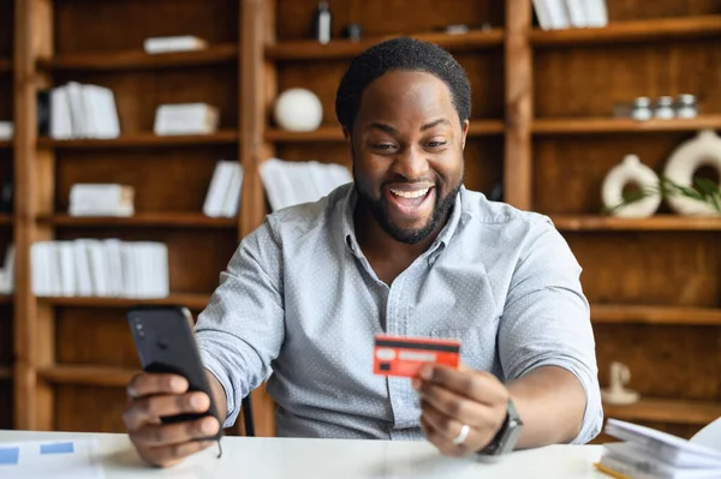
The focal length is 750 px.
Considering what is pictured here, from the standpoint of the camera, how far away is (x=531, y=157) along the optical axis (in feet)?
10.1

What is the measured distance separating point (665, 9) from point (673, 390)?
148cm

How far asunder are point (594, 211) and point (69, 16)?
2616mm

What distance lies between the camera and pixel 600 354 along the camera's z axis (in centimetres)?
300

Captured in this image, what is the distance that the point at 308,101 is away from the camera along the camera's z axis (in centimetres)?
313

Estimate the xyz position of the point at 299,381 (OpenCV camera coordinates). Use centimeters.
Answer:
(-12, 28, 147)

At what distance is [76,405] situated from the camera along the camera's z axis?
3.62 meters

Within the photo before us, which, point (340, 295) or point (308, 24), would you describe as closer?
point (340, 295)

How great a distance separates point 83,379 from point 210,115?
4.31 feet

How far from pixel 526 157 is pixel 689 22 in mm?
740

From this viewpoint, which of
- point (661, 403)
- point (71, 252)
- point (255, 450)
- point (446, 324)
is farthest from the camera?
point (71, 252)

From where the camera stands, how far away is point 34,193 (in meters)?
3.44

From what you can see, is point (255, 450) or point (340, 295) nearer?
point (255, 450)

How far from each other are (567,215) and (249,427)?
196 cm

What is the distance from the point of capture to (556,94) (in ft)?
9.98

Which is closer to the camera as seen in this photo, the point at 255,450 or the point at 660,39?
the point at 255,450

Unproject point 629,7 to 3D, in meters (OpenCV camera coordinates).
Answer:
(1.05, -0.91, 2.93)

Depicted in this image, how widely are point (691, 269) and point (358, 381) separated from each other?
199cm

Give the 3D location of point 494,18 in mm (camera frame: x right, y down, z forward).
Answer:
(547, -903, 3068)

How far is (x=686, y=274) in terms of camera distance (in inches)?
114

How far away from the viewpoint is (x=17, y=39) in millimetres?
3412

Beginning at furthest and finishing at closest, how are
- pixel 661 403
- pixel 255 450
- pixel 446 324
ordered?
pixel 661 403, pixel 446 324, pixel 255 450

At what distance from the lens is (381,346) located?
92 cm
